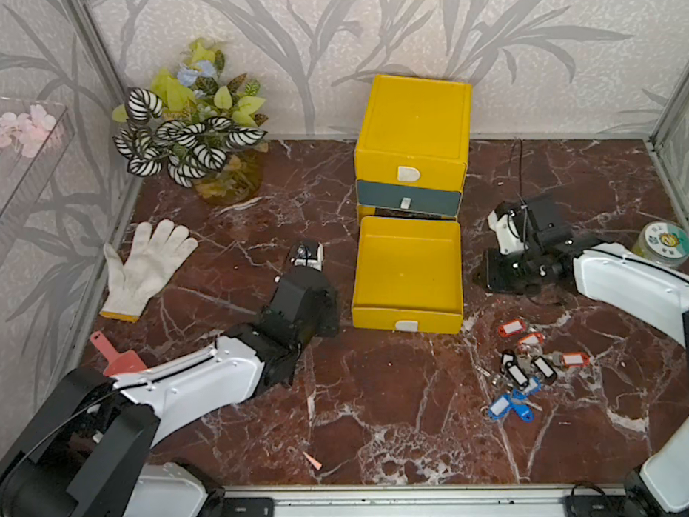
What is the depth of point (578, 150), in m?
1.213
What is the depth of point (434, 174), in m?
0.906
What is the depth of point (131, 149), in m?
0.895
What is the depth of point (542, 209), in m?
0.757
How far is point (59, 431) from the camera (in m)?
0.442
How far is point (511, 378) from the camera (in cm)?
88.2
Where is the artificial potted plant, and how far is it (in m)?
(200, 125), 0.879 m
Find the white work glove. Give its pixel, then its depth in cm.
(158, 251), 103.6 cm
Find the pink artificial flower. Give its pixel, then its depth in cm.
(29, 130), 78.3 cm
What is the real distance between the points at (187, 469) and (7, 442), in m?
0.374
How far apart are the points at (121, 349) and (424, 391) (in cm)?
50.1
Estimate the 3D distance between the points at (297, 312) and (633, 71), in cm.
88.3
